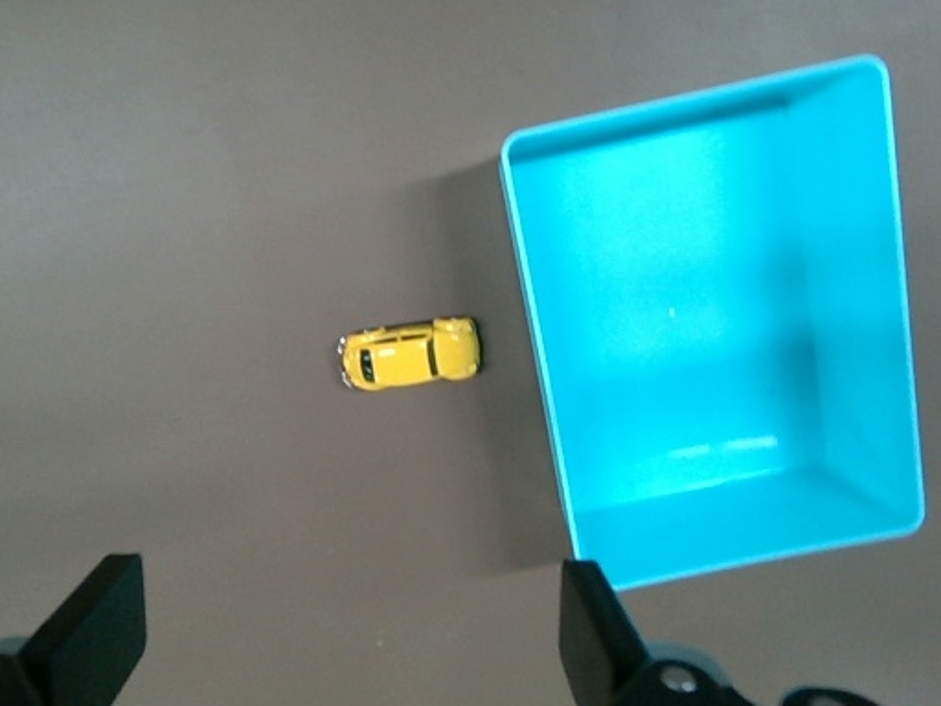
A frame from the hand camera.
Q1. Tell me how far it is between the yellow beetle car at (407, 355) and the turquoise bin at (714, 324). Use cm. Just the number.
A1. 24.2

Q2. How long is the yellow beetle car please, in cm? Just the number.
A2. 10.7

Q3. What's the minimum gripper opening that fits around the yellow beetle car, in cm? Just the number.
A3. 4.6

